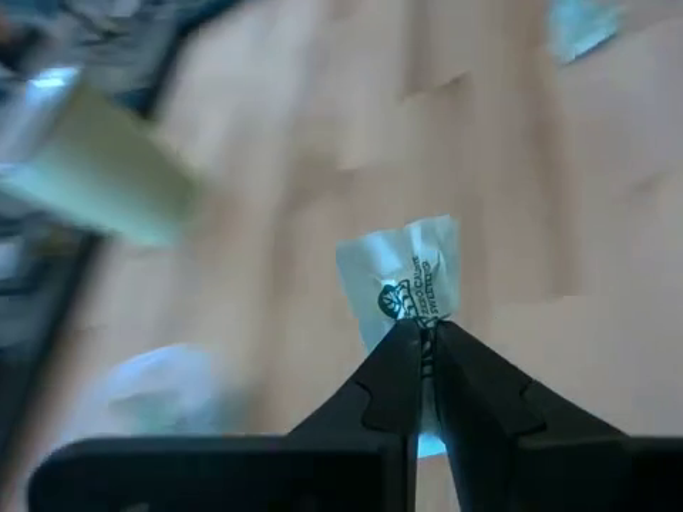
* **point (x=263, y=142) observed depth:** 0.373 metres
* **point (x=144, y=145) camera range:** 0.353 metres
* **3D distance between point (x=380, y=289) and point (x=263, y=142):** 0.287 metres
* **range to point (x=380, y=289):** 0.113 metres
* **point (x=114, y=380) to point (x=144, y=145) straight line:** 0.179 metres
